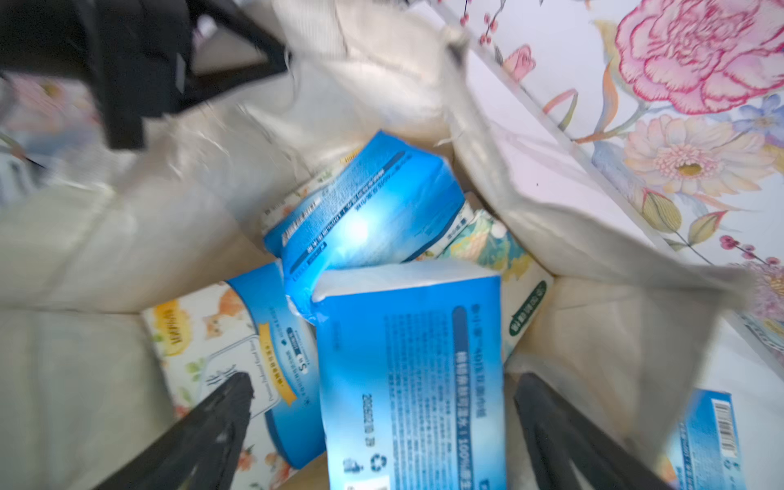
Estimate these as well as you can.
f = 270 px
[INFO] lateral correction for the tissue packs @ column 407, row 360: right
[INFO] end effector to the tissue packs @ column 407, row 360 axial (mm): 27
